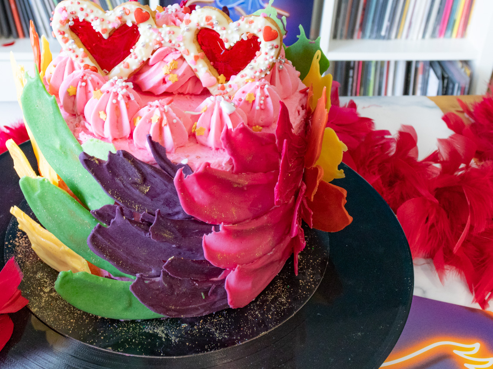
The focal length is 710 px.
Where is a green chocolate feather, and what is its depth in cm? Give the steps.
Location: (59, 143)
Edges: (27, 77), (97, 207)
Span in pixels = sqrt((97 - 27)^2 + (207 - 77)^2) = 148 px
Real span ≈ 8.2 cm
Distance = focal length * real span / span in pixels = 710 * 8.2 / 148 = 39.3 cm
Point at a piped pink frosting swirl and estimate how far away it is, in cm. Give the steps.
Location: (167, 74)
Edges: (139, 70), (200, 81)
Span in pixels = sqrt((200 - 139)^2 + (81 - 70)^2) = 62 px
Real span ≈ 3.8 cm
Distance = focal length * real span / span in pixels = 710 * 3.8 / 62 = 43.5 cm
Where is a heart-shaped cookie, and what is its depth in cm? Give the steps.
Location: (229, 48)
Edges: (161, 29), (279, 52)
Span in pixels = sqrt((279 - 161)^2 + (52 - 29)^2) = 120 px
Real span ≈ 7.1 cm
Distance = focal length * real span / span in pixels = 710 * 7.1 / 120 = 42.0 cm
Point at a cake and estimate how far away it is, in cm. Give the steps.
Location: (174, 157)
Edges: (12, 212), (328, 101)
Span in pixels = sqrt((328 - 12)^2 + (212 - 101)^2) = 335 px
Real span ≈ 18.8 cm
Distance = focal length * real span / span in pixels = 710 * 18.8 / 335 = 39.8 cm
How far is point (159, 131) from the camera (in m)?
0.39
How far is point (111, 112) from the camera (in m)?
0.40
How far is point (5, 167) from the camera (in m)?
0.51
